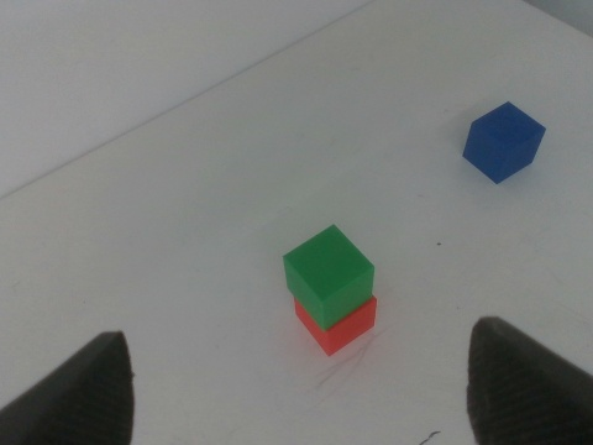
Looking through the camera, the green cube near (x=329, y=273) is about 16 inches away.
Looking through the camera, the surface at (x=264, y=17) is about 27 inches away.
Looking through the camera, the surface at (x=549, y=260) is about 20 inches away.
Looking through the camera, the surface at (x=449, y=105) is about 26 inches away.
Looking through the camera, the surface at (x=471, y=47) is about 28 inches away.
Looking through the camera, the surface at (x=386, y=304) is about 20 inches away.
